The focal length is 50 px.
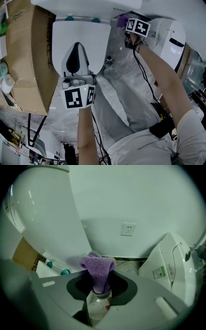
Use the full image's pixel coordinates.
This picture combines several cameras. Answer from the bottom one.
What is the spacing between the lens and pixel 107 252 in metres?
0.484

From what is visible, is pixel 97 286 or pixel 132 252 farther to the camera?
pixel 132 252

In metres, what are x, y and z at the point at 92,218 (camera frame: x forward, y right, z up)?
(0.249, -0.058, 0.150)

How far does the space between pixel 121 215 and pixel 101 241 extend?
0.225m

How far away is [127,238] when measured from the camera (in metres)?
0.320

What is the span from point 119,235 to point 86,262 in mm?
285

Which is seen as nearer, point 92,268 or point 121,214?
point 92,268

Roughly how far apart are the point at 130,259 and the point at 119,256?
6.68 inches

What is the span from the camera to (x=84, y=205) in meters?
0.197

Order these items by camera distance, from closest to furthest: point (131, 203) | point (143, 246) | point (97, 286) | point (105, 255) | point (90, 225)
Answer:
1. point (97, 286)
2. point (131, 203)
3. point (90, 225)
4. point (143, 246)
5. point (105, 255)

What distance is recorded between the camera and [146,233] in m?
0.261

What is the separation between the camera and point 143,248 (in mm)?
365

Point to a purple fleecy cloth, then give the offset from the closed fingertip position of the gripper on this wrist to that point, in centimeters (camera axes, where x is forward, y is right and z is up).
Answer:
(96, 261), offset (-2.4, -0.5, 2.4)

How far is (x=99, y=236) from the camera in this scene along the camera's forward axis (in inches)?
13.41

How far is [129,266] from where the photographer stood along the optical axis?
54.8 cm

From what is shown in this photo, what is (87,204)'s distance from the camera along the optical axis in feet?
0.634

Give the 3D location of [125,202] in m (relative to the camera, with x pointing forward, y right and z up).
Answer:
(0.165, 0.102, 0.191)

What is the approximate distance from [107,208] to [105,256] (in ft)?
1.541
